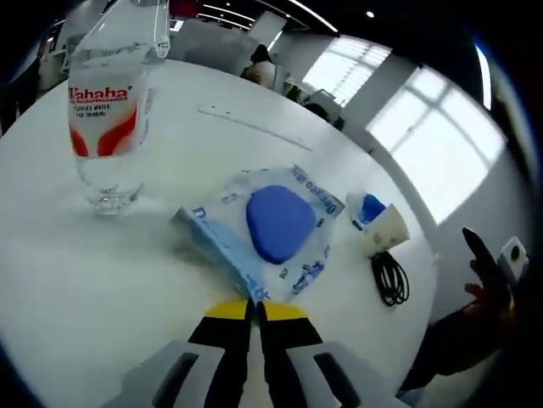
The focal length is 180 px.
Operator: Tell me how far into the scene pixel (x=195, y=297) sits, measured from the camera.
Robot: Pixel (x=195, y=297) sits about 0.119 m away.
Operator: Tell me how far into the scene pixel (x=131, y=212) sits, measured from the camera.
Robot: Pixel (x=131, y=212) sits about 0.128 m away.
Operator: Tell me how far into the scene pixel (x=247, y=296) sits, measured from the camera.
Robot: Pixel (x=247, y=296) sits about 0.123 m away.
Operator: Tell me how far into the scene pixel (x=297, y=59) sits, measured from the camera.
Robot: Pixel (x=297, y=59) sits about 2.760 m away.
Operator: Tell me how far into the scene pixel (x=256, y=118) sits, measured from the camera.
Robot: Pixel (x=256, y=118) sits about 0.348 m away.
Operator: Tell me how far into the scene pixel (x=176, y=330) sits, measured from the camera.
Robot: Pixel (x=176, y=330) sits about 0.097 m away.
